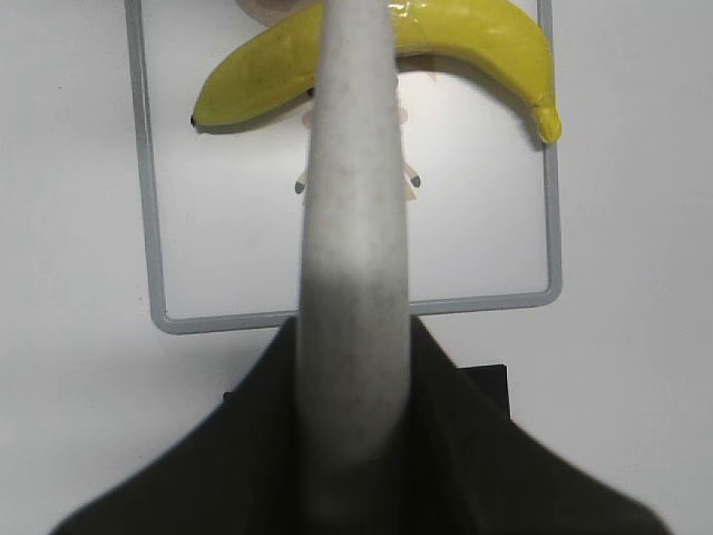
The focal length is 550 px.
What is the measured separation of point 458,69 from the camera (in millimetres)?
286

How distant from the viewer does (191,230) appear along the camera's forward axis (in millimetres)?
284

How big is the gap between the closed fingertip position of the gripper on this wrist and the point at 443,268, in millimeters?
179

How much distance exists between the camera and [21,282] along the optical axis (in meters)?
0.29

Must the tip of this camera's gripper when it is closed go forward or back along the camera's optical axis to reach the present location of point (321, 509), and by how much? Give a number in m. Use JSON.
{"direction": "back", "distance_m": 0.042}

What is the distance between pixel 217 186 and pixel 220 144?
0.02m

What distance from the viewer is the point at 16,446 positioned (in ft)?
0.95

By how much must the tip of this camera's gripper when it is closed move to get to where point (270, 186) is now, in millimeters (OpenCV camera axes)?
(-45, -57, 164)

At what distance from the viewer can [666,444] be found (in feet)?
1.03

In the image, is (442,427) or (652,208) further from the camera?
(652,208)

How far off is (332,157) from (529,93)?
0.22 metres

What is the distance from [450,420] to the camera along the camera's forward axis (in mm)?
78

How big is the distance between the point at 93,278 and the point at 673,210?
0.31 m

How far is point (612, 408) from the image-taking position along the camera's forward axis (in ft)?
1.01

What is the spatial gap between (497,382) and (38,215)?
25.9 cm

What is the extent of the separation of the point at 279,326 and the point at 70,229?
11.9 centimetres

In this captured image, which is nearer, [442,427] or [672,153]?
[442,427]

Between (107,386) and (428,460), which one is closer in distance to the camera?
(428,460)

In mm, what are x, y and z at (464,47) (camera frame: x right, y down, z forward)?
(50, -94, 258)

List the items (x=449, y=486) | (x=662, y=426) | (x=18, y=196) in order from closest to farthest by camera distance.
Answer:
1. (x=449, y=486)
2. (x=18, y=196)
3. (x=662, y=426)

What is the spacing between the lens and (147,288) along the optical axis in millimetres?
291

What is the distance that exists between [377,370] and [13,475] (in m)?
0.30

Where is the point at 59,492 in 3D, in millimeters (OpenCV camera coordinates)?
(-160, 131, 294)

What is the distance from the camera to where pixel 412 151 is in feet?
0.94

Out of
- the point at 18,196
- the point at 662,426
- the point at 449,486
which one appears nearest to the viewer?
the point at 449,486

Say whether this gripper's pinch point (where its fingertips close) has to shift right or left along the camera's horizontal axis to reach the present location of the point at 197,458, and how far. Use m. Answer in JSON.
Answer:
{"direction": "left", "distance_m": 0.019}

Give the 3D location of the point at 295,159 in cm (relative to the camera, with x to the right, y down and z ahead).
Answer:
(-3.3, -4.5, 28.5)
